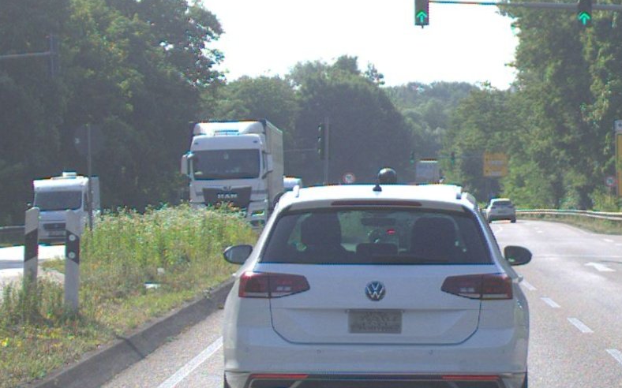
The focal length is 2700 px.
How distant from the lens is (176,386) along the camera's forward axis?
19766 mm

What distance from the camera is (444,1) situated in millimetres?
64104

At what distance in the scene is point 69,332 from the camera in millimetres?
22538

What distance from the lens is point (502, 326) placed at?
14435 millimetres

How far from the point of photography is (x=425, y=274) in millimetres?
14406

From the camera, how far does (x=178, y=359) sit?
22.8m

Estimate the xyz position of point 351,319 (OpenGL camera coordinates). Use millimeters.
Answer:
(215, -667, -14375)

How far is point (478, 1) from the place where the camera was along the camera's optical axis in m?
64.3

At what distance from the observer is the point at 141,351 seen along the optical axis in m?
22.1

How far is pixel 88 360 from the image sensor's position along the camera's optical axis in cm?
2004
